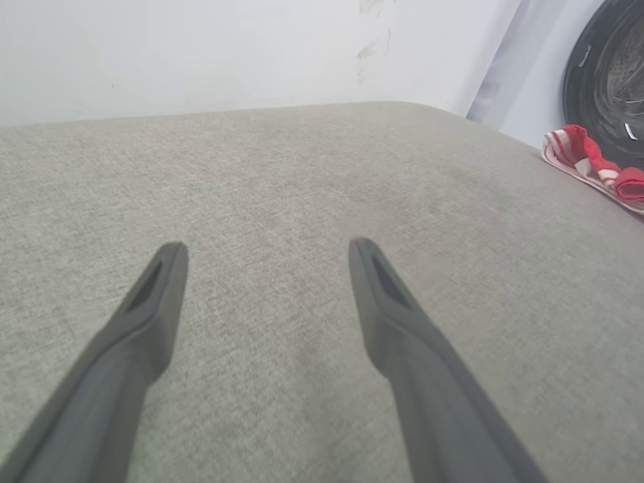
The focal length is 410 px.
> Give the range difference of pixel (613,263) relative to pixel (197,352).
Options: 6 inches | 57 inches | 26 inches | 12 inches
6 inches
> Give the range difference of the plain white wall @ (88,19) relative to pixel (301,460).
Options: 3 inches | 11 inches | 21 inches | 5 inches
11 inches
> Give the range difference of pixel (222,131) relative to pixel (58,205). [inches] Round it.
5 inches
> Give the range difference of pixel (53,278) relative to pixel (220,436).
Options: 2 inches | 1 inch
1 inch
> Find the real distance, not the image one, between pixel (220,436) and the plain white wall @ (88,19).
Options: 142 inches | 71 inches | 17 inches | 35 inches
17 inches
